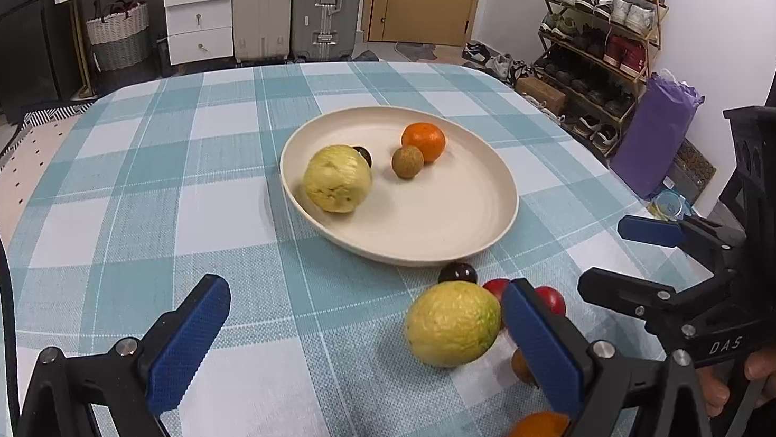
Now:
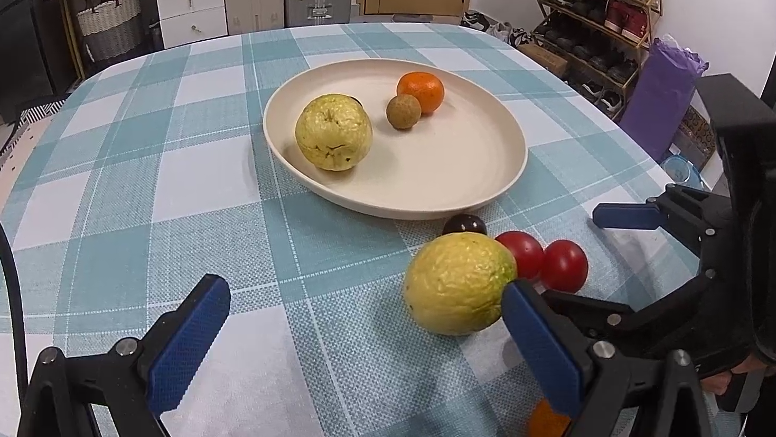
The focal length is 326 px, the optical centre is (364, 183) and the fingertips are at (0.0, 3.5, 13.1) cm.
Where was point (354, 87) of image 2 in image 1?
[362, 134]
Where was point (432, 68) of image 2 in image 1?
[434, 117]
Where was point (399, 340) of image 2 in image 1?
[399, 369]
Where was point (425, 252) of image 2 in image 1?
[423, 298]
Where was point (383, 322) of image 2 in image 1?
[385, 353]
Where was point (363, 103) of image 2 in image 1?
[370, 151]
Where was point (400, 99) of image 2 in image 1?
[405, 151]
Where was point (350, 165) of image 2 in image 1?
[352, 207]
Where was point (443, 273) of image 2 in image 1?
[439, 317]
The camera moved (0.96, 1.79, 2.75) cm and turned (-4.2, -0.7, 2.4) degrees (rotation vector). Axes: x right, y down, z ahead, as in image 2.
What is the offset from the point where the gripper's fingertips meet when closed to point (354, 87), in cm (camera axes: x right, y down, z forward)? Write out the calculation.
In image 1: (362, 134)
Lens distortion: too large to triangulate
Depth by eye ≈ 32.9 cm
Right of the camera ≈ -1.0 cm
Down from the camera ≈ -10.0 cm
Offset = (right, down, depth) - fingertips = (-1.0, -10.0, 32.9) - (0.0, 3.5, 13.1) = (-1.0, -13.5, 19.8) cm
Between the fingers? no
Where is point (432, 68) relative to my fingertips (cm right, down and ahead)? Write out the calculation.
In image 1: (434, 117)
Lens distortion: too large to triangulate
Depth by eye ≈ 33.2 cm
Right of the camera ≈ 7.3 cm
Down from the camera ≈ -12.4 cm
Offset = (right, down, depth) - fingertips = (7.3, -12.4, 33.2) - (0.0, 3.5, 13.1) = (7.3, -15.9, 20.1) cm
Between the fingers? no
